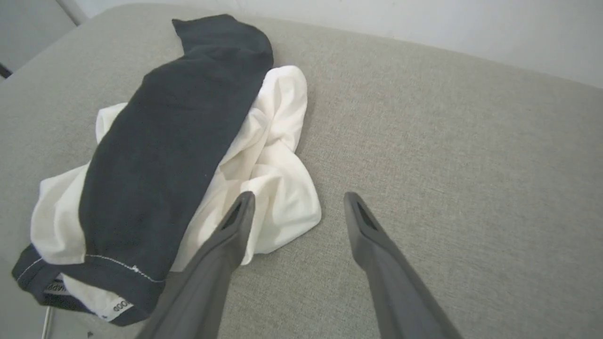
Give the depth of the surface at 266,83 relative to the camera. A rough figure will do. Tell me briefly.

237 millimetres from the camera.

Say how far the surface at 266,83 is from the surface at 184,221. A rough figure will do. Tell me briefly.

It comes to 153 millimetres.

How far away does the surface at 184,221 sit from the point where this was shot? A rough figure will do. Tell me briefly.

The camera is 154 millimetres from the surface at 184,221.

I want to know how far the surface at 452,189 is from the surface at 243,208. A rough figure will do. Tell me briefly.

roughly 196 millimetres

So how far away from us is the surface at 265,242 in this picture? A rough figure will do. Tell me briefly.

I'd estimate 189 millimetres.

